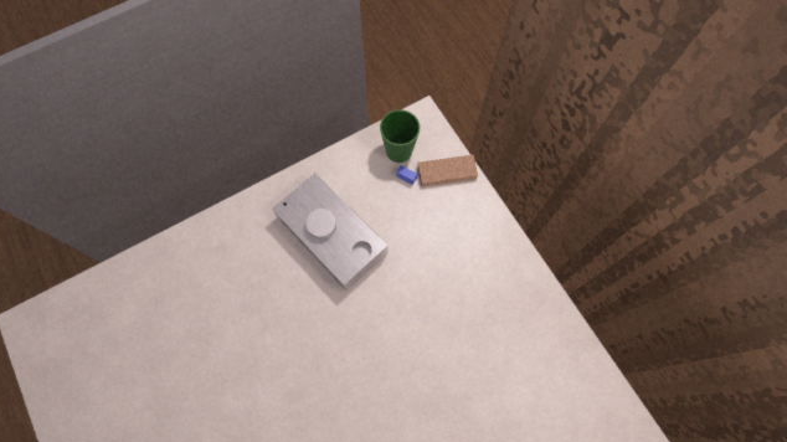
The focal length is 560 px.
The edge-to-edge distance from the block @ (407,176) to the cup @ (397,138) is 0.5 inches.
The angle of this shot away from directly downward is 20 degrees.
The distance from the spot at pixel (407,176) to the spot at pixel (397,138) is 3.8 inches.
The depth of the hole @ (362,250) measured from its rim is 0.7 inches.
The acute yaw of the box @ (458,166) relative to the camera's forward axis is 81 degrees.
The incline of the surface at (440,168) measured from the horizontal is 0 degrees.
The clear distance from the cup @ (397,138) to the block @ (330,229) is 5.3 inches.
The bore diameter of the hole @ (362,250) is 1.4 inches.
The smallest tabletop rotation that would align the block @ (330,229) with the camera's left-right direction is 46 degrees.
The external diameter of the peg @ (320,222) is 2.1 inches.
